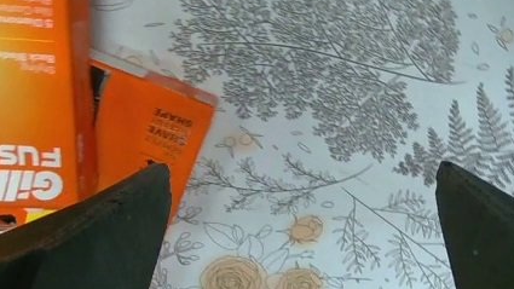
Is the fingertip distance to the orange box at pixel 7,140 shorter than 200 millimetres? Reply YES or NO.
YES

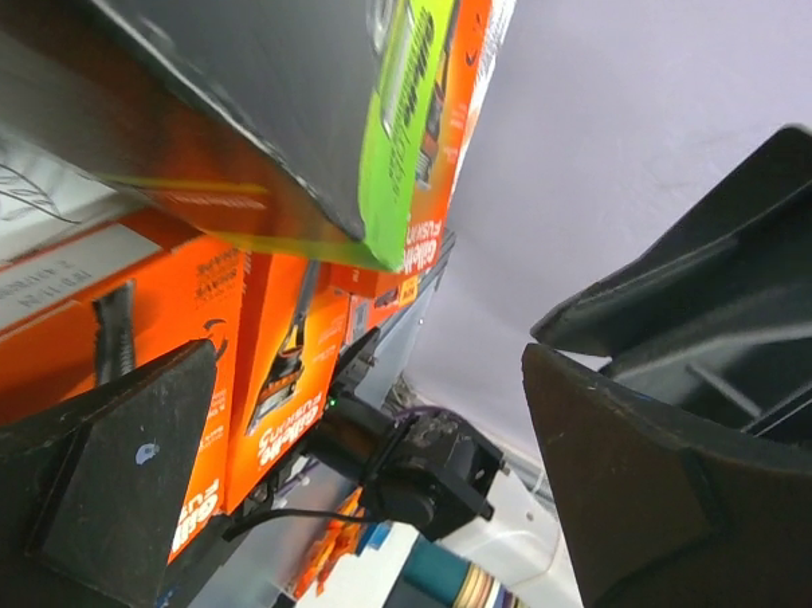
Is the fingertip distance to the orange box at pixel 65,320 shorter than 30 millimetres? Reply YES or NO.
NO

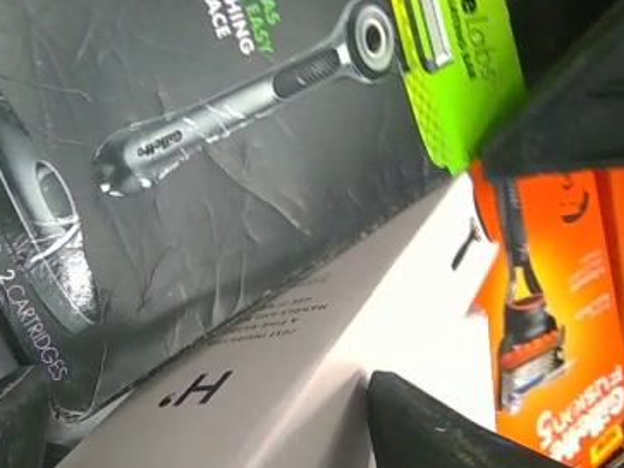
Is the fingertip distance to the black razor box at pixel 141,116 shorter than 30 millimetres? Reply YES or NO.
NO

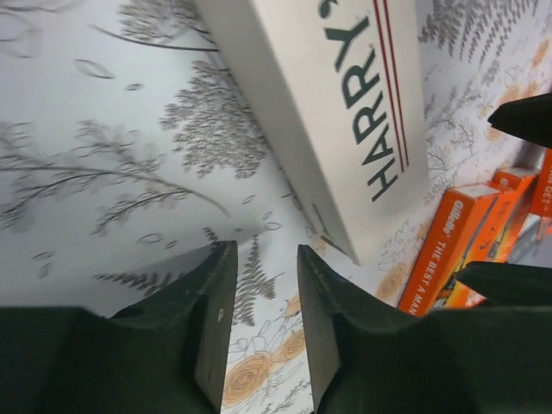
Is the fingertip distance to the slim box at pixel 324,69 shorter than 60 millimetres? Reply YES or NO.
NO

